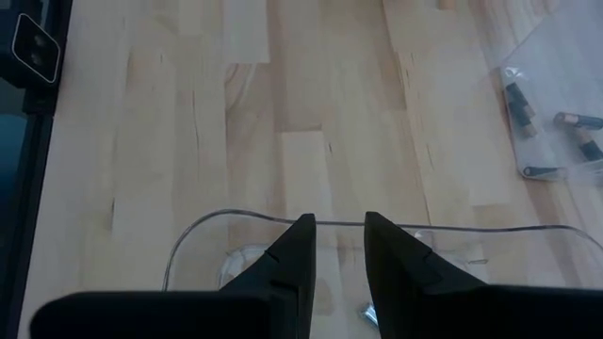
**Estimate the camera's range to the spot at (239, 232). (in meters)**
It's about 0.26 metres away.

**Tell me the distance from the viewpoint to the spot at (459, 250). (in meters)**
0.28 metres or so.

**Which is nearer to the camera, would you say: the spot at (89, 36) or the spot at (138, 237)?**
It's the spot at (138, 237).

**is the spot at (552, 257) further away than 0.6 metres from cam**
no

**What's the depth to the spot at (416, 150)? (in meters)**
0.30 metres, roughly.

**How far from the camera would you say the spot at (300, 189) is? (in meters)**
Its depth is about 0.27 metres.

